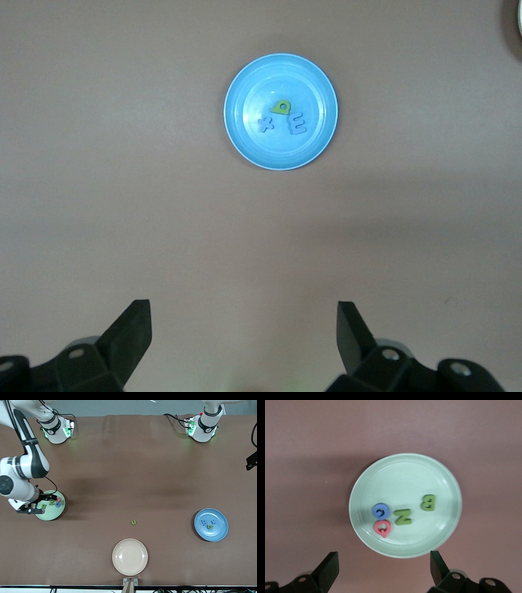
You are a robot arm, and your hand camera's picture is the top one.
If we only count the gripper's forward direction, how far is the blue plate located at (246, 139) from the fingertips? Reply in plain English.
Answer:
To be level with the blue plate located at (246, 139), the gripper must still advance 16.5 inches.
